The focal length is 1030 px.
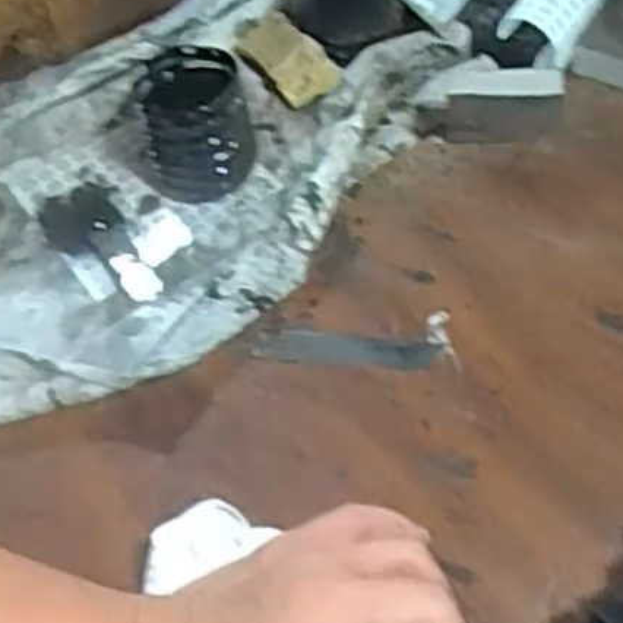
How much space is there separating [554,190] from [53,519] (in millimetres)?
311

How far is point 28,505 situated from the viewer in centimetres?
51.4

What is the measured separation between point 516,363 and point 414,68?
234mm

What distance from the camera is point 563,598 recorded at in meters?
0.45

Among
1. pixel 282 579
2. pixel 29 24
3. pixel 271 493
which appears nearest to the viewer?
pixel 282 579

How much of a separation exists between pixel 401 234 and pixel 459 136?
0.08 meters

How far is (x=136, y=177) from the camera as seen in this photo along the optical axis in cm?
65.1

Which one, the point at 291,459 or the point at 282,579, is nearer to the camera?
the point at 282,579

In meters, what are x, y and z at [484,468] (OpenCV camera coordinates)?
(0.082, 0.073, 0.492)

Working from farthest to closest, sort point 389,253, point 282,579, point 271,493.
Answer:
point 389,253, point 271,493, point 282,579

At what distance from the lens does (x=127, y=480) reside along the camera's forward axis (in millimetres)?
514

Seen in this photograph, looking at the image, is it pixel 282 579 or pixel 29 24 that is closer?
pixel 282 579

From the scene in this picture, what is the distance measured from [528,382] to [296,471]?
0.12 metres

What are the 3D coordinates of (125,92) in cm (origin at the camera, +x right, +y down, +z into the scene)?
(-12.1, -14.4, 67.8)

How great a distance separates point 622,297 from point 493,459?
0.11 m

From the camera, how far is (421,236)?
572mm

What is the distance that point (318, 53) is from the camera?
66.2cm

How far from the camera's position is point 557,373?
0.51 metres

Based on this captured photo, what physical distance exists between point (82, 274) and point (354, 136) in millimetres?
176

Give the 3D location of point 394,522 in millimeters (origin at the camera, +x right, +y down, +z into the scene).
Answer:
(36, 88, 451)

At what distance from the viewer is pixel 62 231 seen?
0.63m

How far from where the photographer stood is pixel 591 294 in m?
0.53

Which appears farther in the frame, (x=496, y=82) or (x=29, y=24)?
(x=29, y=24)
